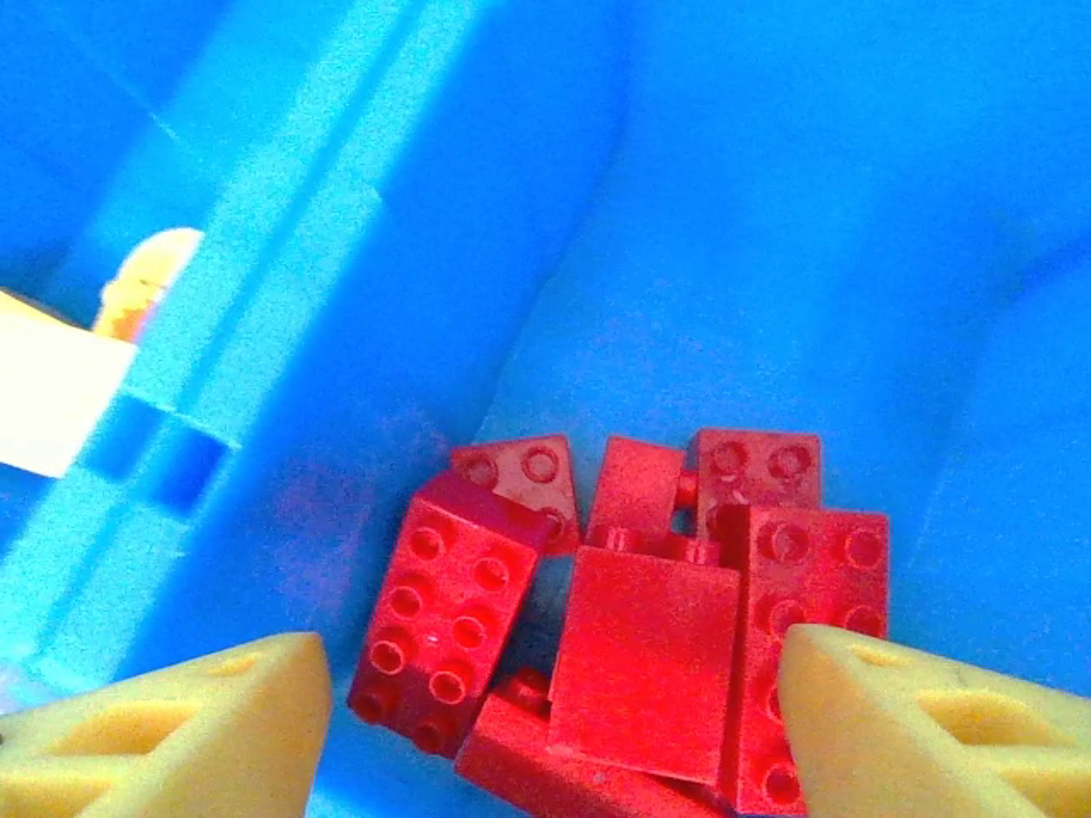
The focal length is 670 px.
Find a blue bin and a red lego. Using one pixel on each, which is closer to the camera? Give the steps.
Blue bin: pixel (653, 220), depth ≈ 20.8 cm
Red lego: pixel (467, 553), depth ≈ 15.2 cm
Comparison: 15.2 < 20.8
Answer: red lego
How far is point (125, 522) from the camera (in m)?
0.089
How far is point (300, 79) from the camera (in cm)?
22.8
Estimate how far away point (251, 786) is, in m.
0.072
